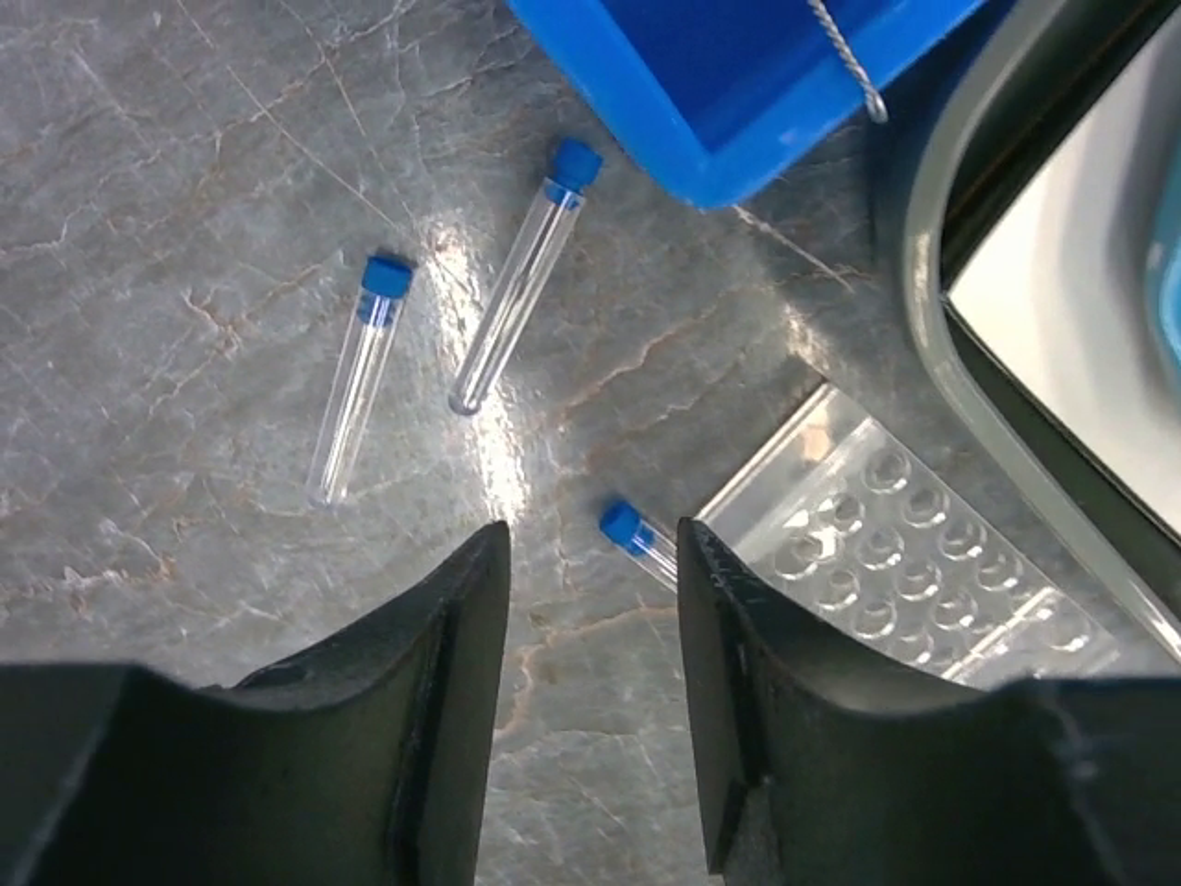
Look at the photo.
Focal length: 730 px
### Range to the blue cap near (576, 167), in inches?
Its depth is about 7.9in.

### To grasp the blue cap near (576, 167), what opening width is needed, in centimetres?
1.3cm, roughly.

